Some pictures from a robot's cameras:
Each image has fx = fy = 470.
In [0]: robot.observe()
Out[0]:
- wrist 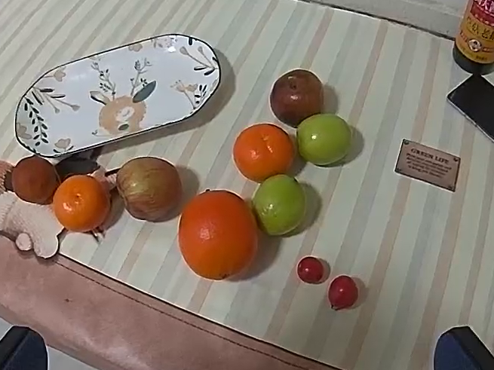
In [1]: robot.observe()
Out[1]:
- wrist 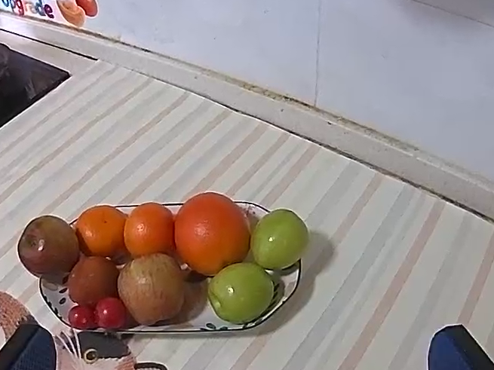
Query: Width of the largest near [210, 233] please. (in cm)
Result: 7.6cm
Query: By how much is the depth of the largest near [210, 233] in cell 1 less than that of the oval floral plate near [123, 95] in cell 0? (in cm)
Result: 14.7cm
